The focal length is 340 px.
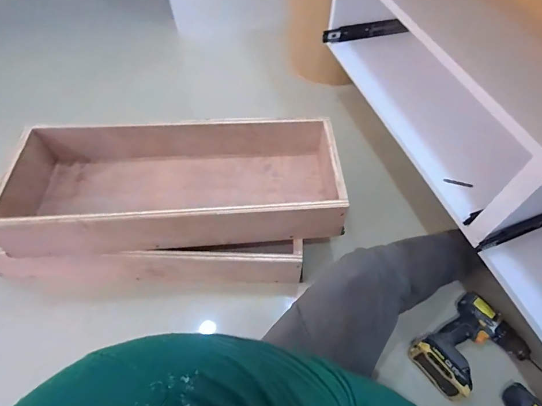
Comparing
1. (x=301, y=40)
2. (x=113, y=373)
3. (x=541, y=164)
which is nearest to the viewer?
(x=113, y=373)

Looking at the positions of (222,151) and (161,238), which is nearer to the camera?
(161,238)

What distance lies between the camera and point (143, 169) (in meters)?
0.82

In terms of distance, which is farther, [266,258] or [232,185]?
[232,185]

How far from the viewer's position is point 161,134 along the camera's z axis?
0.80m

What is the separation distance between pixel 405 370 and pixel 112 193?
2.439 ft

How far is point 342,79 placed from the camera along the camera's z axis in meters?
1.12

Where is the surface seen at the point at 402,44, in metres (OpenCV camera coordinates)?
(0.399, -0.482, 0.987)

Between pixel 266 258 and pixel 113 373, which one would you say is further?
pixel 266 258

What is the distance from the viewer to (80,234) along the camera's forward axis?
679 millimetres

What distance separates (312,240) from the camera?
2.912 ft

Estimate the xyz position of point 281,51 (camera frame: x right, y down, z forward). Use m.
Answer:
(0.037, -0.536, 1.187)

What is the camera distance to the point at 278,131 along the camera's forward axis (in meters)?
0.82

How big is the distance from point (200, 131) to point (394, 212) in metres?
0.52

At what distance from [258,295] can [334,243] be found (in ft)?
0.76

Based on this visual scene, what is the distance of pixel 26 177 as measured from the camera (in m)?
0.77

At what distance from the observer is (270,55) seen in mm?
1211

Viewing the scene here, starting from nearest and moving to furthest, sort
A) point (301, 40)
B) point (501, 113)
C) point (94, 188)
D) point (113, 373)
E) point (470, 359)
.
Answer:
1. point (113, 373)
2. point (501, 113)
3. point (470, 359)
4. point (94, 188)
5. point (301, 40)

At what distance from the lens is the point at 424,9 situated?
82.5 cm

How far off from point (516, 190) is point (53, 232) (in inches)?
31.76

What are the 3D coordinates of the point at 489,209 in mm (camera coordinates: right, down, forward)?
(393, 12, 575)

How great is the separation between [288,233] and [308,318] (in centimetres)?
21.8

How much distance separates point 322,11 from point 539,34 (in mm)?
635
